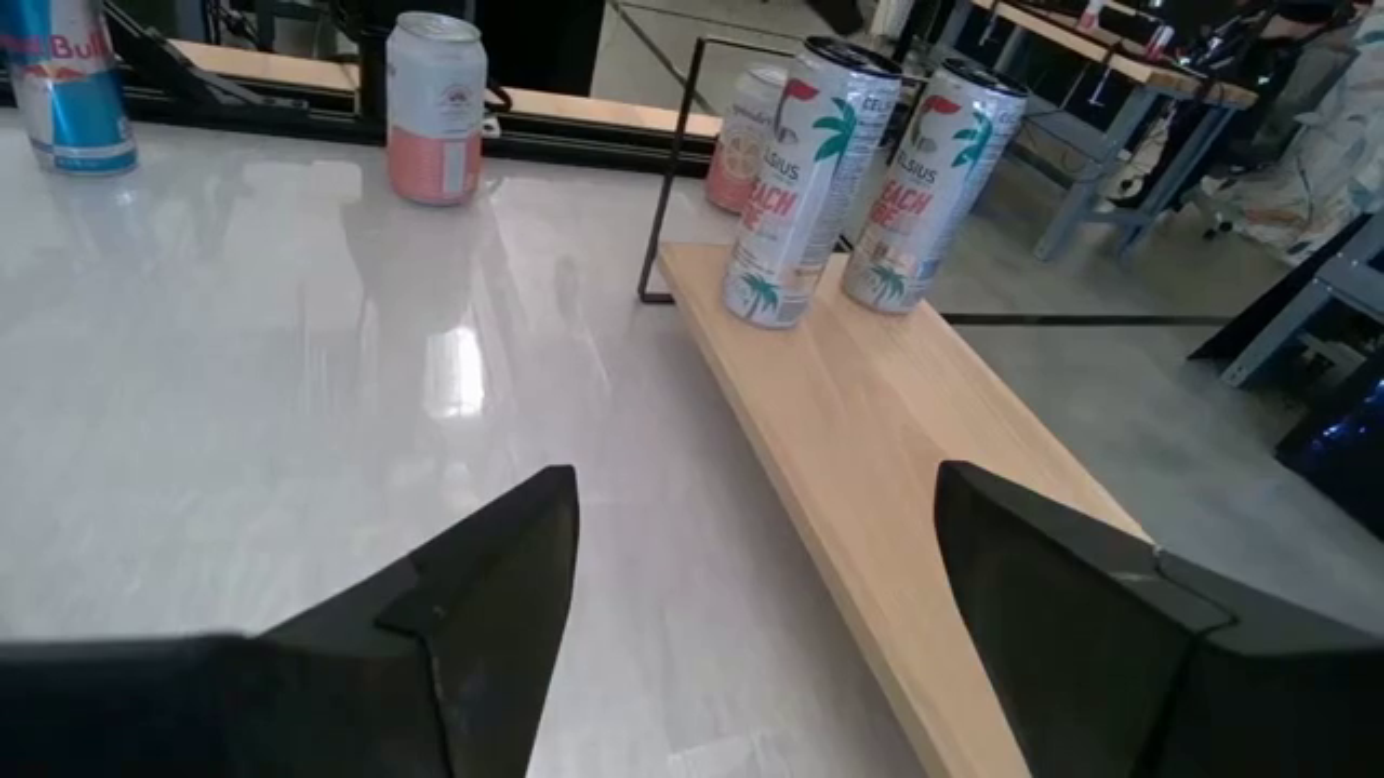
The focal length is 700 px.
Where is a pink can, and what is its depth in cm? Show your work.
Location: (742, 119)
Endpoints: (722, 211), (765, 63)
Size in pixels = sqrt((765 - 722)^2 + (211 - 63)^2) = 154 px
Physical size ≈ 12.9 cm
Distance = focal length * physical size / size in pixels = 700 * 12.9 / 154 = 58.6 cm
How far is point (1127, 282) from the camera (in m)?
3.229
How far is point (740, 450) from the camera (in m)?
0.409
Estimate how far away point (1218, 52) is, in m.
2.935
